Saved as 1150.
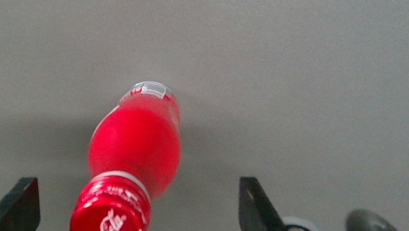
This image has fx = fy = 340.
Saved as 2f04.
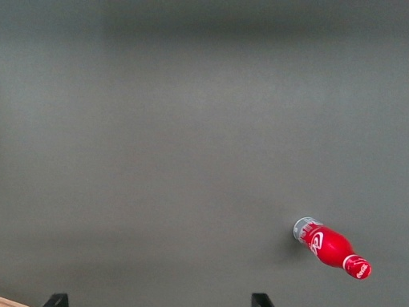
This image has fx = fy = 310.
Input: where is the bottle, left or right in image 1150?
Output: left
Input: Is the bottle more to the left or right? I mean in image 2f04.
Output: right
